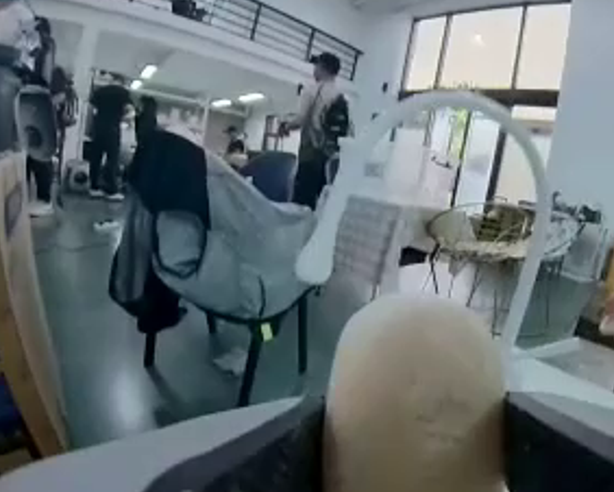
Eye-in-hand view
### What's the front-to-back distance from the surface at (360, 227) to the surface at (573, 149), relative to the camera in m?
approximately 1.79 metres

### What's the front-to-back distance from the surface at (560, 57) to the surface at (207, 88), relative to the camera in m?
approximately 2.35 metres

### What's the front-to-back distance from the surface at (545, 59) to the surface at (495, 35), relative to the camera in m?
approximately 0.58 metres

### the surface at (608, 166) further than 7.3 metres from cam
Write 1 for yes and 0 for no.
0

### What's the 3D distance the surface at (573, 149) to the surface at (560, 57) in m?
approximately 1.66 metres

